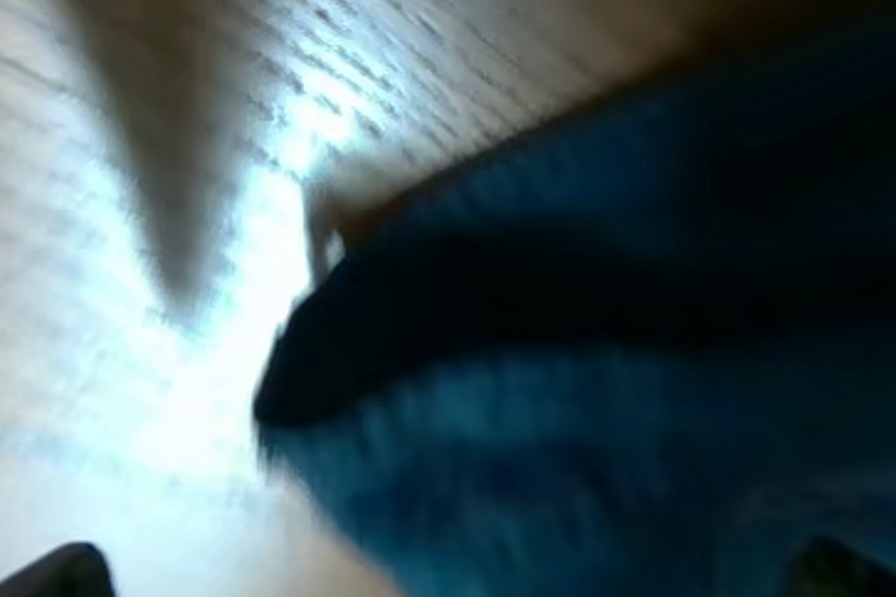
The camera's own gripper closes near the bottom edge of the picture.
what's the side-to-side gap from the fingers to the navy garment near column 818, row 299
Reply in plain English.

0.05 m to the right, approximately.

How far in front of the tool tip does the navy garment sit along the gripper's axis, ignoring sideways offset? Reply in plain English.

0.02 m.

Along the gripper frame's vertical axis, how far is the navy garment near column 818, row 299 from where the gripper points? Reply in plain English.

Move 0.03 m up.

